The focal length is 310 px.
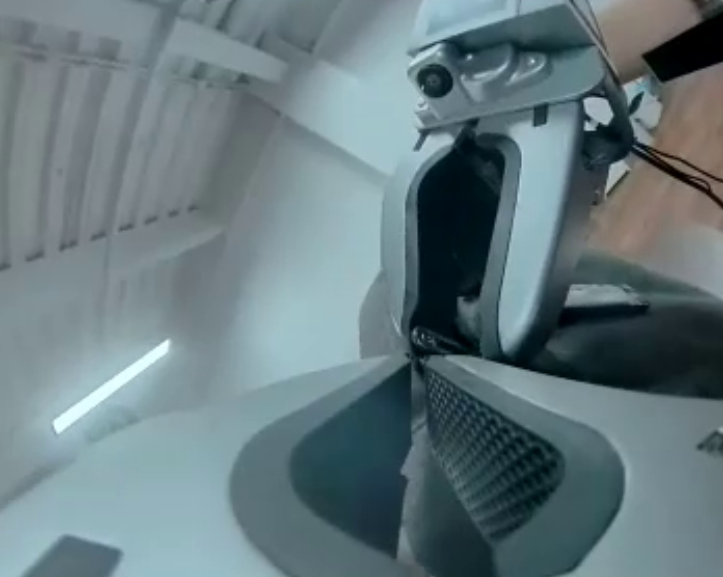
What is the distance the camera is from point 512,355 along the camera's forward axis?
95mm

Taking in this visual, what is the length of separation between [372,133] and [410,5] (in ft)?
3.680

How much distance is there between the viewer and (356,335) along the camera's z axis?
317.1cm

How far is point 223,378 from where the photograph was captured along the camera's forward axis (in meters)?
3.920

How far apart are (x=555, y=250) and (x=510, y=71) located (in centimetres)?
8.3

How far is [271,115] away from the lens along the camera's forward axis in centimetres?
245.5

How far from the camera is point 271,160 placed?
2.668 metres

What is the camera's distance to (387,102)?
202.1 cm

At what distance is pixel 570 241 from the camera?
0.093m

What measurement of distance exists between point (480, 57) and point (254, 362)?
389.1 centimetres

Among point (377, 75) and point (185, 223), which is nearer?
point (377, 75)

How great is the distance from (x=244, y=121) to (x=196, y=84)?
28.20 inches

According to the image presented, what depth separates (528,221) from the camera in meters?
0.096

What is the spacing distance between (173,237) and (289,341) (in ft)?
5.026

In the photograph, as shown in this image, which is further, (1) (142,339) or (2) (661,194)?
(1) (142,339)

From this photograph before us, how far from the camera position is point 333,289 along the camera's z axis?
3036 millimetres

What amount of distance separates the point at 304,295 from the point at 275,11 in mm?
2555

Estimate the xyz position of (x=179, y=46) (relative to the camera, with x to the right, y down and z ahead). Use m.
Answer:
(-0.963, -1.103, 1.166)

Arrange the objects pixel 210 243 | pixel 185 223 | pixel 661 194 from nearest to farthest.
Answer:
pixel 661 194, pixel 185 223, pixel 210 243

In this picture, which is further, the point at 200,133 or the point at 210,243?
the point at 210,243

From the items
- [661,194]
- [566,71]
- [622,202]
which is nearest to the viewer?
[566,71]

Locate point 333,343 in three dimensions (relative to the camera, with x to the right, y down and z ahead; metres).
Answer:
(-0.282, 0.553, 3.273)

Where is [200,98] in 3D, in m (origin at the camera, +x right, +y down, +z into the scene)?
(-1.281, -1.339, 1.995)
